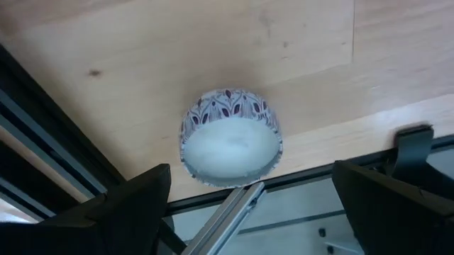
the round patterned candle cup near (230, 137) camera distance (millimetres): 130
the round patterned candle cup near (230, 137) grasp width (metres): 0.06
